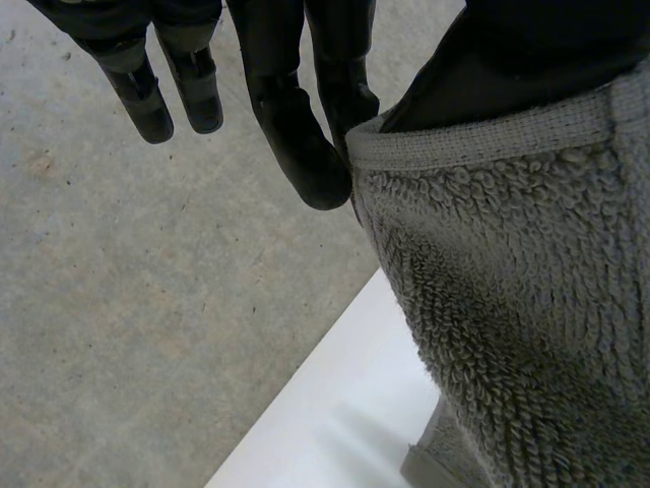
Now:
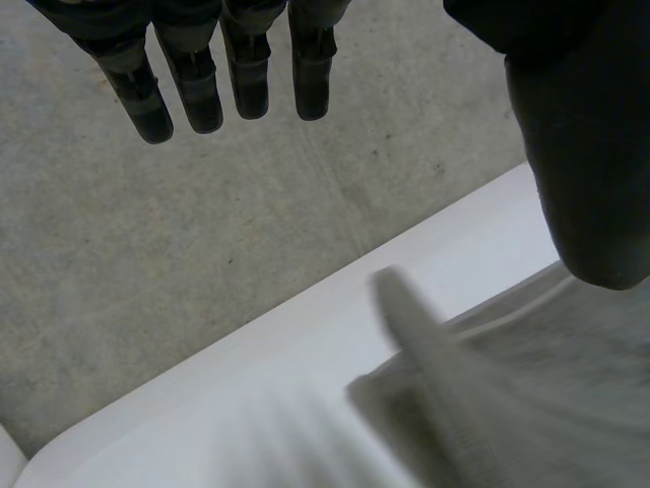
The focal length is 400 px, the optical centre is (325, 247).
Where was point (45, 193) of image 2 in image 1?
[26, 310]
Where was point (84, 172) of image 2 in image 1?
[61, 271]
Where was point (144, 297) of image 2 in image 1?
[175, 383]
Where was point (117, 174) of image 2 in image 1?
[97, 260]
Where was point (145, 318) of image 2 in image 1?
[184, 406]
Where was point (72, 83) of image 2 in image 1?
[15, 181]
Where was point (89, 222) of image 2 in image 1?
[86, 323]
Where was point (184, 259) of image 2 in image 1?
[203, 326]
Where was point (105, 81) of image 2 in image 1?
[49, 166]
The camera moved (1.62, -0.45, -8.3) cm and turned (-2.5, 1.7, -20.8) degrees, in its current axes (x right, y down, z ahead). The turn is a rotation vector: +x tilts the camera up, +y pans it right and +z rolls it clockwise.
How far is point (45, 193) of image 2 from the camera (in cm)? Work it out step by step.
In image 1: (26, 310)
Lens distortion: small
Without the rotation = (26, 310) rotated by (2.5, -1.7, 20.8) degrees = (7, 179)
Disparity in x = 7 - 45 = -38 px
Pixels from centre = 7 - 325 = -318 px
Depth = (focal length * move right - pixels from centre * move ahead) / disparity = (400 * 1.62 - (-318) * (-8.3)) / (-38) = (648 - 2639.4) / (-38) = -1991.4 / (-38) = 52.4 cm
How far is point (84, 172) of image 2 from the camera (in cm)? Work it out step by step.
In image 1: (61, 271)
Lens distortion: small
Without the rotation = (61, 271) rotated by (2.5, -1.7, 20.8) degrees = (55, 155)
Disparity in x = 55 - 84 = -29 px
Pixels from centre = 55 - 325 = -270 px
Depth = (focal length * move right - pixels from centre * move ahead) / disparity = (400 * 1.62 - (-270) * (-8.3)) / (-29) = (648 - 2241) / (-29) = -1593 / (-29) = 54.9 cm
